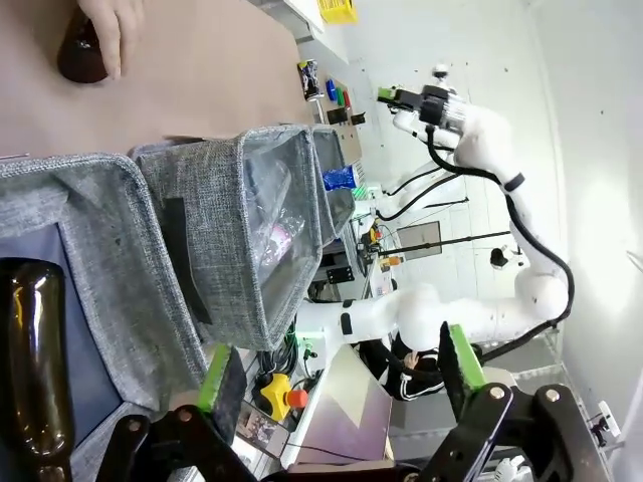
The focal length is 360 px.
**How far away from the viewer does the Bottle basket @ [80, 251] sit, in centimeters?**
24.0 cm

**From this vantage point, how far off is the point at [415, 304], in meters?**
0.884 m

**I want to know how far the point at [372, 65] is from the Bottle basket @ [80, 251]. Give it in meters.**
3.464 m

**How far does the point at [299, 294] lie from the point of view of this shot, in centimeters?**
48.2 cm

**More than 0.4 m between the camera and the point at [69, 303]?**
Nope

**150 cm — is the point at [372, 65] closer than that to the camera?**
Nope

